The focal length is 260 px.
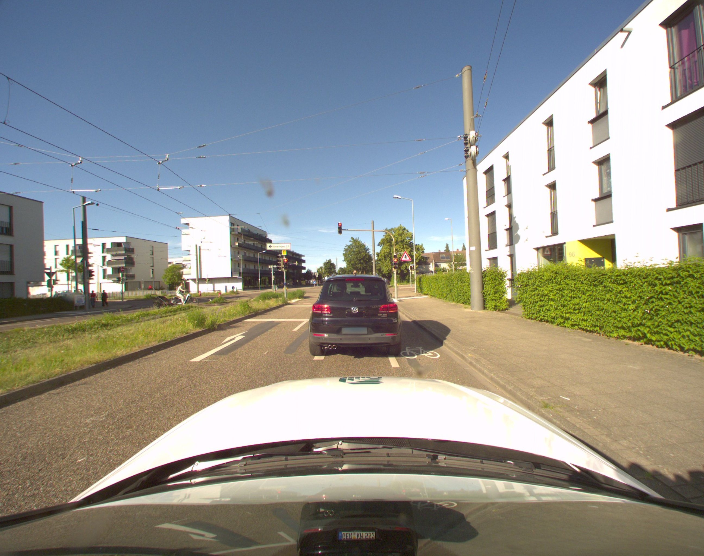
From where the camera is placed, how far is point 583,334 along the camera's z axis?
5839 mm

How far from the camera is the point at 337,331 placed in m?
4.82

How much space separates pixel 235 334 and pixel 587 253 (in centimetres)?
1309

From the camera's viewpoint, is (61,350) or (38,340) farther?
(38,340)

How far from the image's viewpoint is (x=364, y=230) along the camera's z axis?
19711 mm

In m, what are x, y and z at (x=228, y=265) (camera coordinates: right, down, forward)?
(-27.71, -2.22, 56.67)

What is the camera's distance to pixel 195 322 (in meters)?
7.98

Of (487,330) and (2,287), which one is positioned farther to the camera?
(2,287)

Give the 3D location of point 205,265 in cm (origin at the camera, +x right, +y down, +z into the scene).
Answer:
(-3278, -230, 5693)

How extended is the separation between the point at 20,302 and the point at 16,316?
900 millimetres

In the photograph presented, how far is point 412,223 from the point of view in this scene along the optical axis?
2346 cm

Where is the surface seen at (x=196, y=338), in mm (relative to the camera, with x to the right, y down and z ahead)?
(-4294, 1655, 7058)

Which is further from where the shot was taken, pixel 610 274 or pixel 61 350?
pixel 61 350

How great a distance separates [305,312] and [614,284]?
34.7ft

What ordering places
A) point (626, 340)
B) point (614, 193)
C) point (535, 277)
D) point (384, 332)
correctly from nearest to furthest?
point (384, 332)
point (626, 340)
point (535, 277)
point (614, 193)

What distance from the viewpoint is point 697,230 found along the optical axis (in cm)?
690

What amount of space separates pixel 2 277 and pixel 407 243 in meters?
48.3

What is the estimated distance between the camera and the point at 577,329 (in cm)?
658

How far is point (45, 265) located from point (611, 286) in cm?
3574

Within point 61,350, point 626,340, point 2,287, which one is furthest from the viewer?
point 2,287

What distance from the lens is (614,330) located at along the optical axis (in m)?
5.51

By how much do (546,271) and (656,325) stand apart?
111 inches

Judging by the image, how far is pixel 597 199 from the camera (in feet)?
31.2
